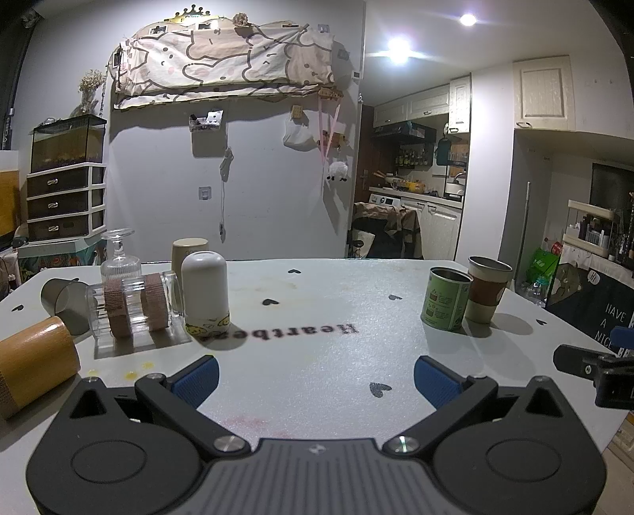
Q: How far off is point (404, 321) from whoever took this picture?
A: approximately 0.453 m
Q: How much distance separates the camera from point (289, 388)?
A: approximately 0.289 m
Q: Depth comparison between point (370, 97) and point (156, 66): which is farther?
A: point (370, 97)
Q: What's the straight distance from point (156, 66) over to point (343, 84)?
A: approximately 0.833 m
